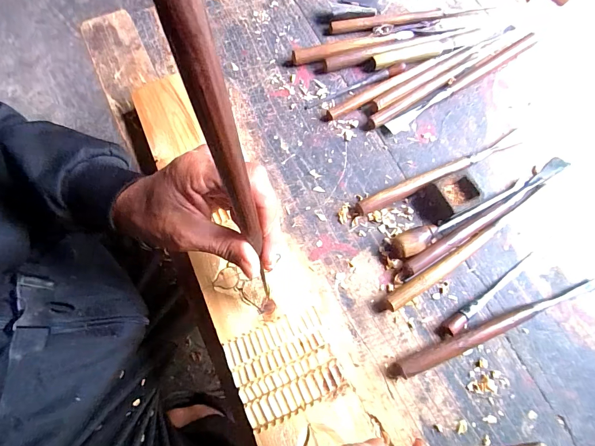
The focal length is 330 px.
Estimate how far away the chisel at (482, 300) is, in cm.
36.7
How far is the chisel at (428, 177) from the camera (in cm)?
40.3
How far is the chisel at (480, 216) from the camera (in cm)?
38.7
